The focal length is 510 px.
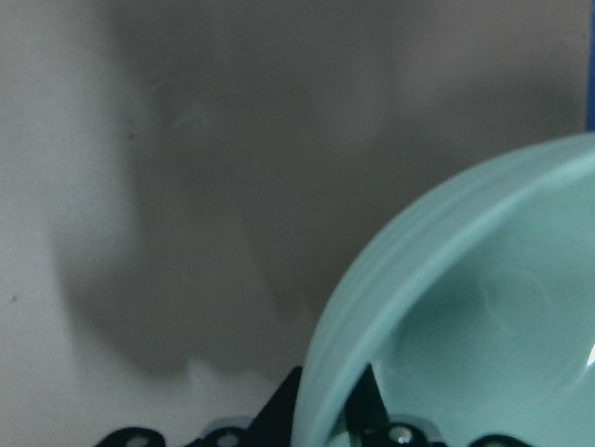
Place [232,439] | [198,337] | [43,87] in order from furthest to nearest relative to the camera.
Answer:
[198,337] > [43,87] > [232,439]

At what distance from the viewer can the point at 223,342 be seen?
0.523 feet

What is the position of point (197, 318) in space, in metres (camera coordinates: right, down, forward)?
(-0.031, 0.029, 0.156)

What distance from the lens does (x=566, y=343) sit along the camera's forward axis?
16.3 centimetres

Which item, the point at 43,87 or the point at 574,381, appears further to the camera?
the point at 574,381

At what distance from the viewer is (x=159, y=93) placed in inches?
5.47

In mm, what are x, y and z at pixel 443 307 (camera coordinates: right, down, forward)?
(44, 25, 155)

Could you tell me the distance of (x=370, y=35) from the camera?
146 mm

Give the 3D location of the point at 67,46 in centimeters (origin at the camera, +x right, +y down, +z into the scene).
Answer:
(-6.0, -4.6, 13.2)

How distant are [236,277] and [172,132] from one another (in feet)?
0.154

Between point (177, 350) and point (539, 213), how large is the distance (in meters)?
0.115

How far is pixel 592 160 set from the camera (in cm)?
14.0

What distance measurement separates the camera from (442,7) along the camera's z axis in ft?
0.486

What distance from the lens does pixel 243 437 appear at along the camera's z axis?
113 mm

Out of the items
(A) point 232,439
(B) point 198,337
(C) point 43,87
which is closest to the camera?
(A) point 232,439

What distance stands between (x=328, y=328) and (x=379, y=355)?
0.083 feet

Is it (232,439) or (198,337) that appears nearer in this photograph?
(232,439)

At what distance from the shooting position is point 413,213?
5.94 inches

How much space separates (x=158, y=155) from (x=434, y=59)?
0.085 metres

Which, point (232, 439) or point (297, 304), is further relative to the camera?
point (297, 304)

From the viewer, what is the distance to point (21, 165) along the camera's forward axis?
137 mm

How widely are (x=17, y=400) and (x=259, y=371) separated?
73mm

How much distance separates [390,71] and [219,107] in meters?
0.051
